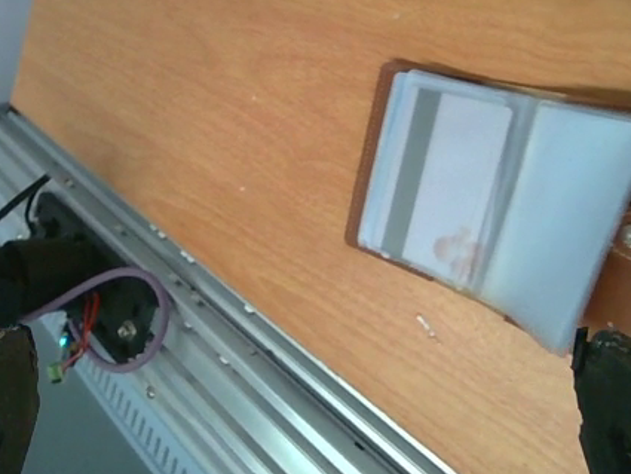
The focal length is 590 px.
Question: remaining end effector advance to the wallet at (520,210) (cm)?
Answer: 15.0 centimeters.

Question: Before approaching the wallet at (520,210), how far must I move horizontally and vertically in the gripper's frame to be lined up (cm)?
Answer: Right: 9.5 centimeters; down: 6.3 centimeters.

